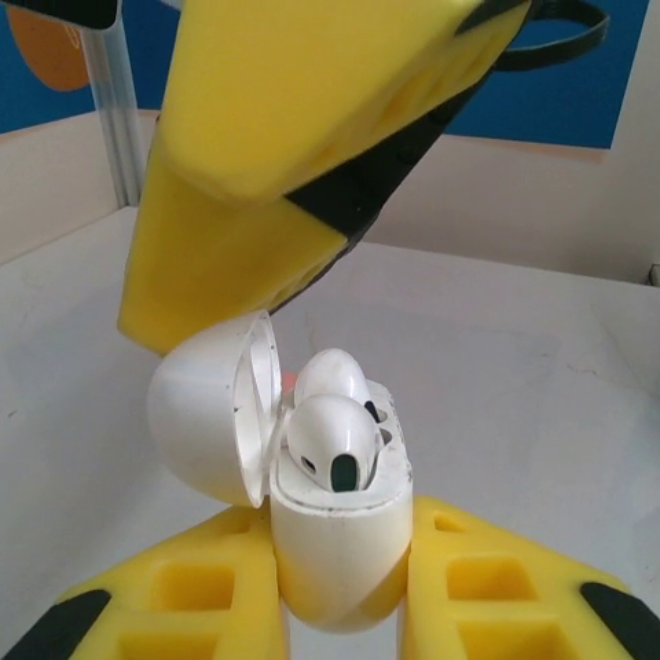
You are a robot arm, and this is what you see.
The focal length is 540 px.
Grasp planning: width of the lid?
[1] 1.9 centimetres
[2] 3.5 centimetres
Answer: [1]
